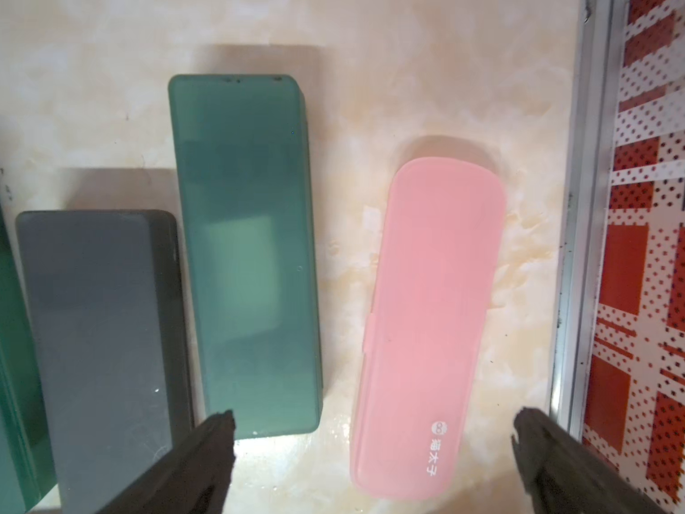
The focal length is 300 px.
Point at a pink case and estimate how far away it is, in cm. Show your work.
Pixel: (448, 204)
Edge pixels: (394, 498), (455, 160)
Span in the image = √((455 - 394)² + (498 - 160)²) = 343 px
Physical span ≈ 23.5 cm
Distance from the camera = focal length × physical span / span in the image = 300 × 23.5 / 343 = 20.6 cm
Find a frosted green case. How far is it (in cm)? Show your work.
Pixel: (239, 116)
Edge pixels: (188, 259), (313, 246)
Span in the image = √((313 - 188)² + (259 - 246)²) = 126 px
Physical span ≈ 7.1 cm
Distance from the camera = focal length × physical span / span in the image = 300 × 7.1 / 126 = 16.9 cm
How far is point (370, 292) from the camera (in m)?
0.209
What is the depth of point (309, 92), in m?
0.190
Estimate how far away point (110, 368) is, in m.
0.179
